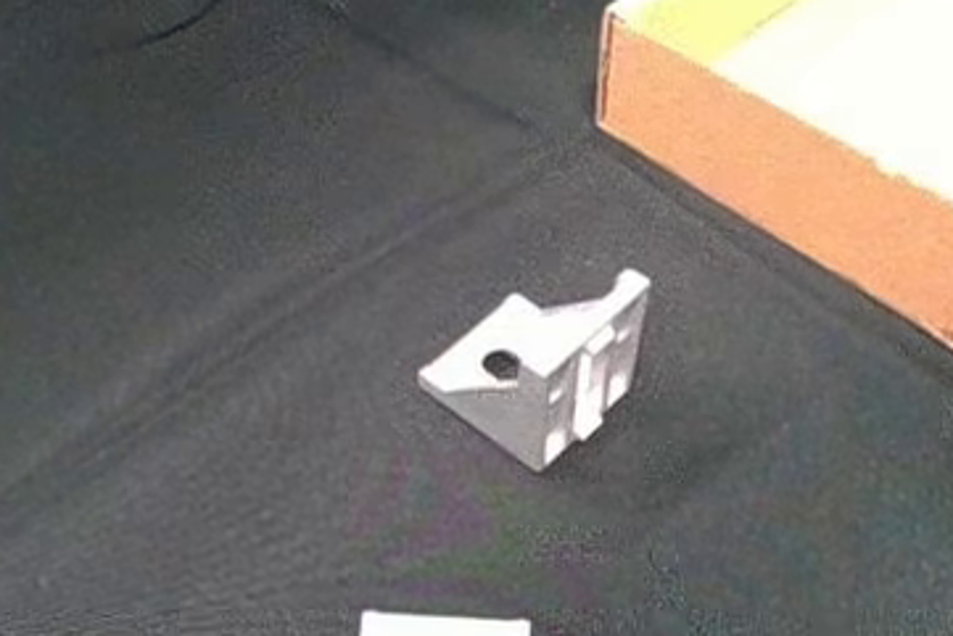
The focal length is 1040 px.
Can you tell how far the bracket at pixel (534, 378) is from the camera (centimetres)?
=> ~21.4cm
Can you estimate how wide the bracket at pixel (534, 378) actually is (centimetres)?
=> ~5.2cm
